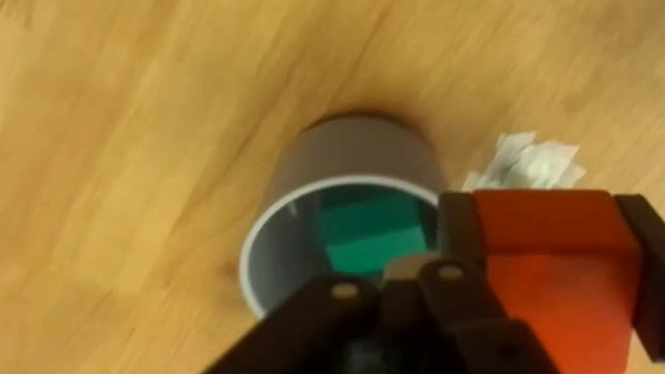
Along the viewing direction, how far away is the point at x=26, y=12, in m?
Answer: 0.271 m.
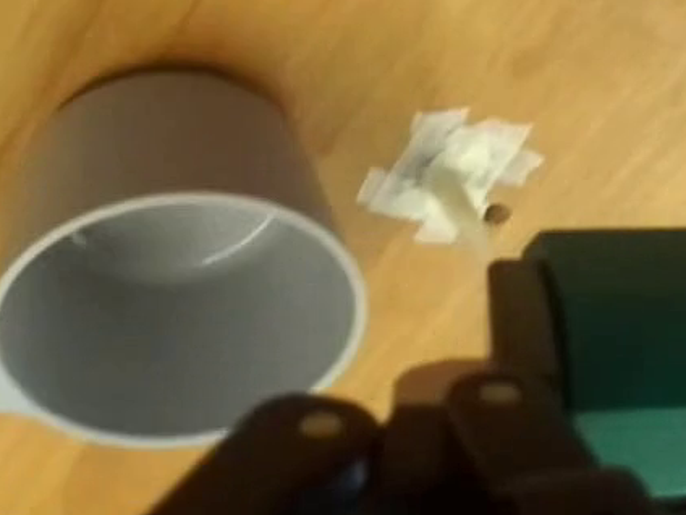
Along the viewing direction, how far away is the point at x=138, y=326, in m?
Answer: 0.328 m.
